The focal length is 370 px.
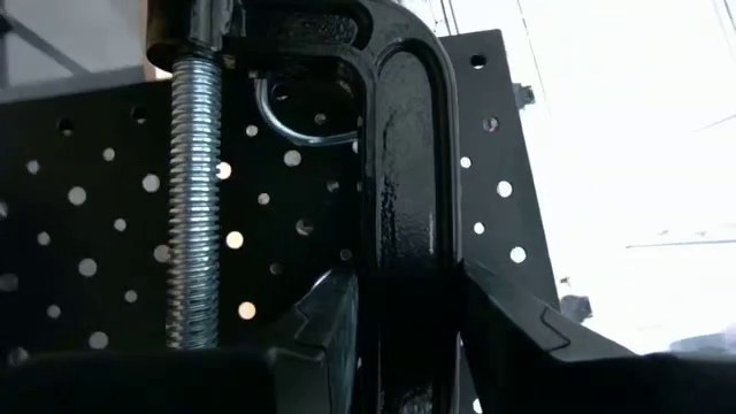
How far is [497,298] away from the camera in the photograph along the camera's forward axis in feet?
0.258

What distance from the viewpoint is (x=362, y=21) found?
102 mm

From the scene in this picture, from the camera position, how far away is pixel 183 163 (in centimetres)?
9.3

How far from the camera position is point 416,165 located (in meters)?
0.099

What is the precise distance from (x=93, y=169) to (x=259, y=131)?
62 mm

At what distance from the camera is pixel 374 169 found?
0.322ft

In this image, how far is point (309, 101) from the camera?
139mm

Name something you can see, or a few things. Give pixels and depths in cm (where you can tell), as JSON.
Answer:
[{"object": "silver hook", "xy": [283, 129]}, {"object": "black C-clamp", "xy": [403, 171], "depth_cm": 9.9}]

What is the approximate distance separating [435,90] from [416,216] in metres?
0.035

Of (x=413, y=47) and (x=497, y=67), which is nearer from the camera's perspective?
(x=413, y=47)

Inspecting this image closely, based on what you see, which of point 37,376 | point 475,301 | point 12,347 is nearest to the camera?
point 37,376

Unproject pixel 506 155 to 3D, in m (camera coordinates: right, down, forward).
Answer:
(0.052, -0.021, 0.143)

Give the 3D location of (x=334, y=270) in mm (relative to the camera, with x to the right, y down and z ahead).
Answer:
(-9, 16, 95)

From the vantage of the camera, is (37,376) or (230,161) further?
(230,161)

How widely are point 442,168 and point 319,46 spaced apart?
0.047 m

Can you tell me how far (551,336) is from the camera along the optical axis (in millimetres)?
63

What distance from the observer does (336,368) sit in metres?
0.073

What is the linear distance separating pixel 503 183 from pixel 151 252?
132 millimetres
